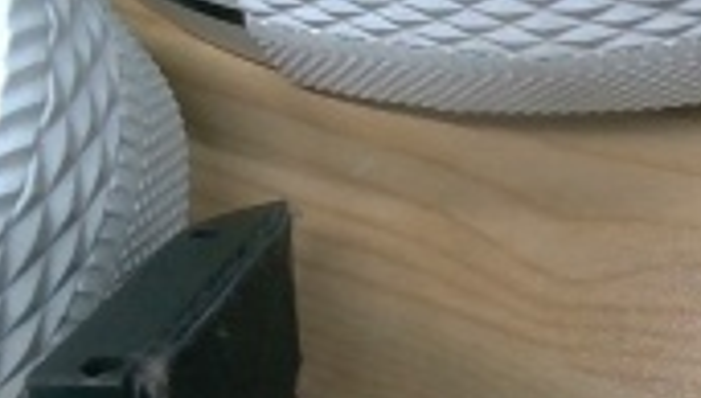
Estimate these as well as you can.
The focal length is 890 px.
Question: For pixel (534, 149) and pixel (182, 203), whose distance to the camera is larger?
A. pixel (534, 149)
B. pixel (182, 203)
Answer: A

Question: Quick one: depth of pixel (694, 272)?
A. 176 mm
B. 108 mm
C. 286 mm
Answer: B

Question: Hey, which is nearer the camera, pixel (141, 59) or pixel (243, 59)?
A. pixel (141, 59)
B. pixel (243, 59)
Answer: A

Question: Pixel (567, 88): more than 200 mm from the lens or not?
A. No
B. Yes
Answer: A

Question: Where along the depth axis is pixel (313, 100), counting from the camera?
A. 216 mm
B. 80 mm
C. 132 mm
Answer: C

Question: Pixel (182, 203) to pixel (534, 149), how far?
A. 49 mm
B. 30 mm
Answer: A

